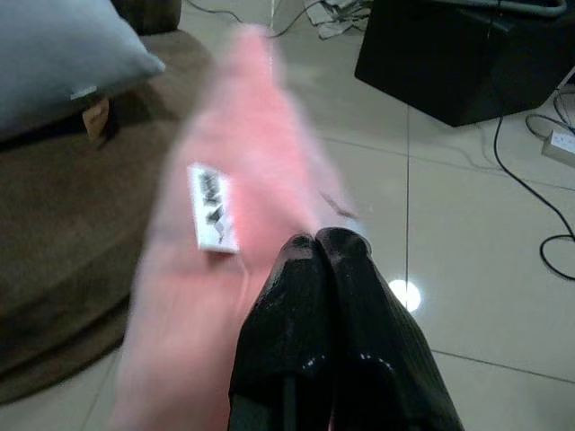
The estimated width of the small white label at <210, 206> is 14 mm.
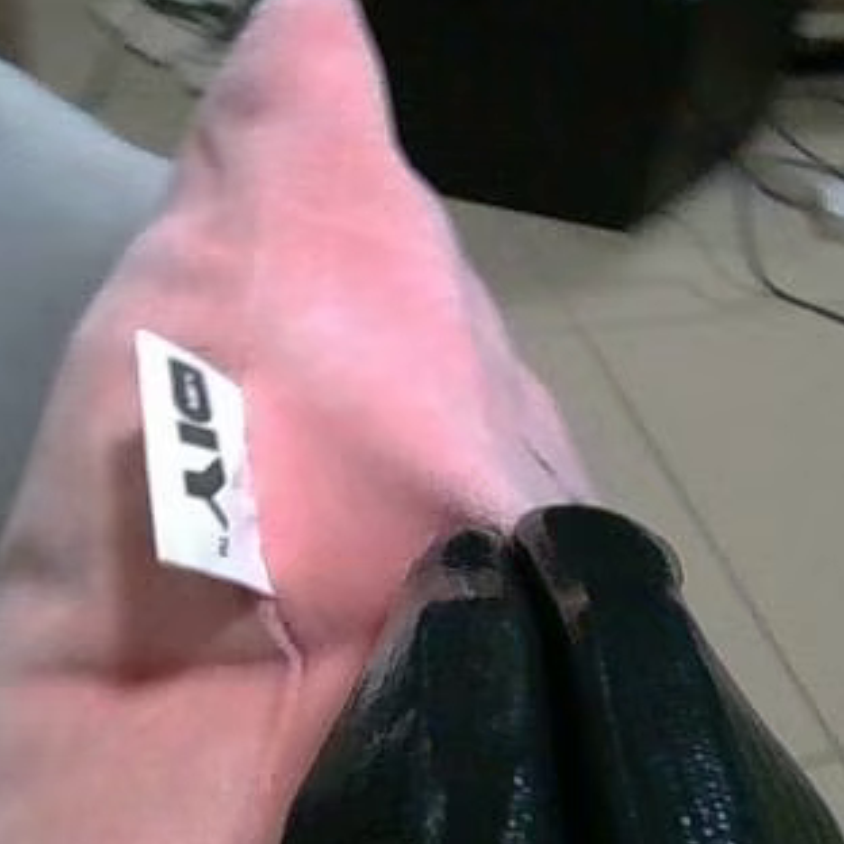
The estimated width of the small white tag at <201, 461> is 12 mm.
